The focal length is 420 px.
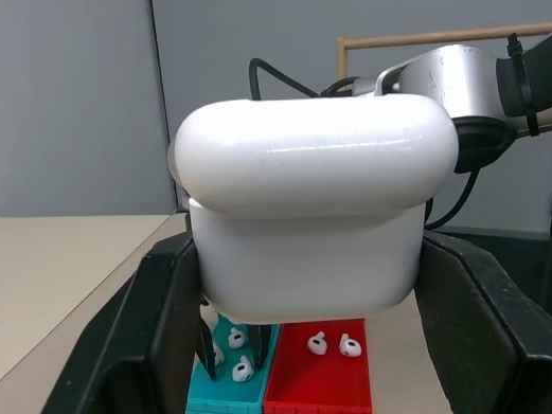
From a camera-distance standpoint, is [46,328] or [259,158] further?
[46,328]

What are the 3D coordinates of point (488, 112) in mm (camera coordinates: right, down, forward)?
(142, -63, 279)

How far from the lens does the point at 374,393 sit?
284mm

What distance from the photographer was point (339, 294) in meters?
0.091

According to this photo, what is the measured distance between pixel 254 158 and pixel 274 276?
3.0 centimetres

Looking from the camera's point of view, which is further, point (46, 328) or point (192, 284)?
point (46, 328)

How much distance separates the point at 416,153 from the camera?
71 millimetres

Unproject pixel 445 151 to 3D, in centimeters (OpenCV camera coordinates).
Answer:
(3.0, -1.0, 7.3)

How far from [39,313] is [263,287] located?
0.419 m

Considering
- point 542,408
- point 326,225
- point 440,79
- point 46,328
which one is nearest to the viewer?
point 542,408

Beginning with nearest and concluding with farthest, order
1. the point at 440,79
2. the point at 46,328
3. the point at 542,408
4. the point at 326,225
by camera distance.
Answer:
1. the point at 542,408
2. the point at 326,225
3. the point at 440,79
4. the point at 46,328

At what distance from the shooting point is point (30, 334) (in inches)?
15.08

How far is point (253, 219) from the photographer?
8.0 centimetres

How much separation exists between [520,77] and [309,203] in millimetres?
270

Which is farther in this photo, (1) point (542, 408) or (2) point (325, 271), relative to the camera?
(2) point (325, 271)

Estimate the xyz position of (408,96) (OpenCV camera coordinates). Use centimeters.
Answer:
(2.5, -2.1, 7.8)

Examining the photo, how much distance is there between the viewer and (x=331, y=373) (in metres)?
0.305

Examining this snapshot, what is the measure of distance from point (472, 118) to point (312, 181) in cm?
24.4

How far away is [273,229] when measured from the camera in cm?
8.4

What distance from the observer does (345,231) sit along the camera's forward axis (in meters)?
0.086

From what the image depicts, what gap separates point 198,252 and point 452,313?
0.052m

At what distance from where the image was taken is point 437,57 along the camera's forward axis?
0.288 metres

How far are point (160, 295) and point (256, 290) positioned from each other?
2.7cm
